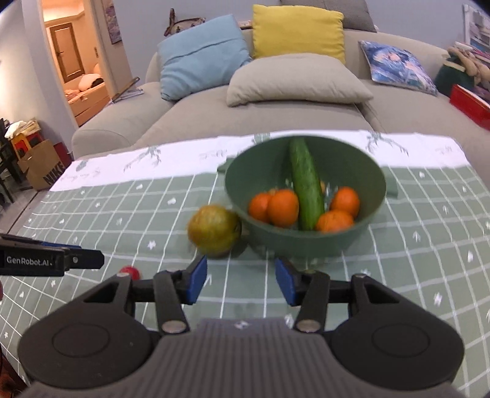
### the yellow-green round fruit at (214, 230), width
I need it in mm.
~61 mm

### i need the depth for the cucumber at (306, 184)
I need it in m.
~0.287 m

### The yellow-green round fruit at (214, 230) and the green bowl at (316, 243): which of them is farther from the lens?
The yellow-green round fruit

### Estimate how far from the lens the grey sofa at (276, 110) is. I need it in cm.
~61.9 cm

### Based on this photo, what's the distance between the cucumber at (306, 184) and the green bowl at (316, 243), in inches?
~3.9 in

